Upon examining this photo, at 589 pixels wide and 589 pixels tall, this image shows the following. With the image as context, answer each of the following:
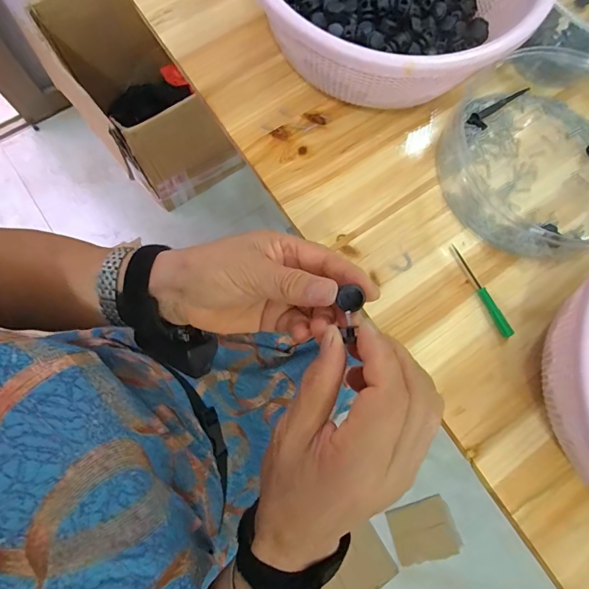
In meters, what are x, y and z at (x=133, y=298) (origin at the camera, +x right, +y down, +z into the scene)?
(-0.115, 0.003, 0.273)

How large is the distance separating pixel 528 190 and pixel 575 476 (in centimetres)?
26.8

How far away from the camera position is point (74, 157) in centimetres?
121.8

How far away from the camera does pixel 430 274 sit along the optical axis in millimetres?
365

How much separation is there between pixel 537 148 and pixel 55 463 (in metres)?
0.49

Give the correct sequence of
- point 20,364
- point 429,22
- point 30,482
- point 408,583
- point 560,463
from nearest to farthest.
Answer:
1. point 30,482
2. point 20,364
3. point 560,463
4. point 429,22
5. point 408,583

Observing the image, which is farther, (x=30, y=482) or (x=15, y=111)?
(x=15, y=111)

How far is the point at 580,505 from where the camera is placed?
32.3cm

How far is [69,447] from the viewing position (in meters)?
0.20

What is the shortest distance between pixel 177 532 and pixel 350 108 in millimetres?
408

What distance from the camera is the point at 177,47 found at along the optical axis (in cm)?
41.0

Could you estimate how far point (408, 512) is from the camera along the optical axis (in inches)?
41.43

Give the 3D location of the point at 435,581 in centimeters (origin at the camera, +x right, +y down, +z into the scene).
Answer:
(42.9, 87.2, 115.9)

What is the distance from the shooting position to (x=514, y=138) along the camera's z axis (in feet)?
1.31

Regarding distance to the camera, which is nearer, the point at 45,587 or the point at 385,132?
the point at 45,587

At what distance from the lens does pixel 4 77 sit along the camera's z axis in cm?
119.3

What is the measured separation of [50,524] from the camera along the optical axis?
0.18 meters

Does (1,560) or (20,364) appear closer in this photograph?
(1,560)

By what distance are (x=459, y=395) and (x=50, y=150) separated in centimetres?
140.5

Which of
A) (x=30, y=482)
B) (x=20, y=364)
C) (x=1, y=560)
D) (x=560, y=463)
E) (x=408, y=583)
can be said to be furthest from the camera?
(x=408, y=583)

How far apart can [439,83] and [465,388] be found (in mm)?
280

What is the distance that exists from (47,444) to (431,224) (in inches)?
13.78

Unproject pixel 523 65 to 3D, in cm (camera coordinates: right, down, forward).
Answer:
(25.7, -25.7, 42.9)
